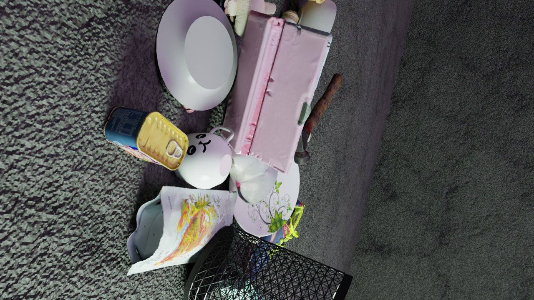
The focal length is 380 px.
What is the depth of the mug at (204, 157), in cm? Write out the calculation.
Edge pixels: (213, 128), (212, 187)
True size parallel to the image plane ≈ 9.7 cm
Apparent size = sqrt((213 - 212)^2 + (187 - 128)^2) = 59 px
Distance from the camera = focal length * true size / apparent size = 380 * 9.7 / 59 = 62.5 cm
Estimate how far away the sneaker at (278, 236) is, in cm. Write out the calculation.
Edge pixels: (299, 201), (251, 279)
True size parallel to the image plane ≈ 23.1 cm
Apparent size = sqrt((299 - 251)^2 + (279 - 201)^2) = 92 px
Distance from the camera = focal length * true size / apparent size = 380 * 23.1 / 92 = 95.4 cm
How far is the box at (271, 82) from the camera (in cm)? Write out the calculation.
Edge pixels: (291, 23), (251, 155)
True size parallel to the image plane ≈ 22.5 cm
Apparent size = sqrt((291 - 251)^2 + (155 - 23)^2) = 138 px
Distance from the camera = focal length * true size / apparent size = 380 * 22.5 / 138 = 62.0 cm
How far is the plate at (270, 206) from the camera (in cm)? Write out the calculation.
Edge pixels: (234, 218), (299, 177)
True size parallel to the image plane ≈ 17.4 cm
Apparent size = sqrt((299 - 234)^2 + (218 - 177)^2) = 77 px
Distance from the camera = focal length * true size / apparent size = 380 * 17.4 / 77 = 85.9 cm
